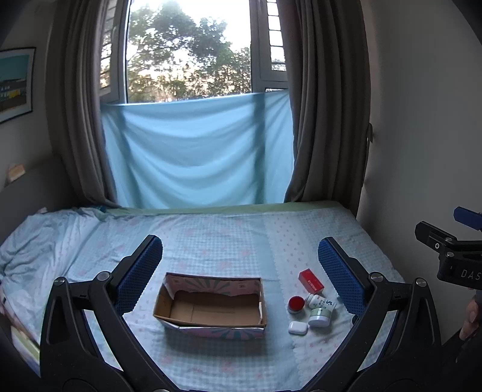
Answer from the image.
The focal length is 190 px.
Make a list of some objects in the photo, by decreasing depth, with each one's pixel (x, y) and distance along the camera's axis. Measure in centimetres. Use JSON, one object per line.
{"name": "light blue cloth", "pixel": [234, 150], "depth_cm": 113.2}
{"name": "gray curtain", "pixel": [325, 46], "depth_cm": 67.6}
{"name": "small red box", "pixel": [307, 278], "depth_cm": 55.7}
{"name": "open cardboard box", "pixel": [226, 308], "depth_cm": 50.4}

